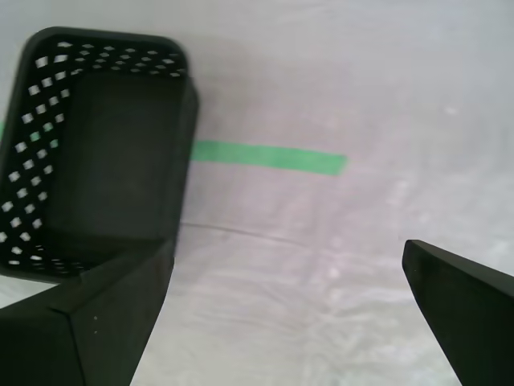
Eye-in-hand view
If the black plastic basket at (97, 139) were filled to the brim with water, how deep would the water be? 5.4 centimetres.
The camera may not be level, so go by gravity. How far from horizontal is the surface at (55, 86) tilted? 87 degrees.
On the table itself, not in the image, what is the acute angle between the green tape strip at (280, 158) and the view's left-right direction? 7 degrees.
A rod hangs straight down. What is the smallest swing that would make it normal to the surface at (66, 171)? 1 degree.
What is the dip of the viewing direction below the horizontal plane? 82 degrees.
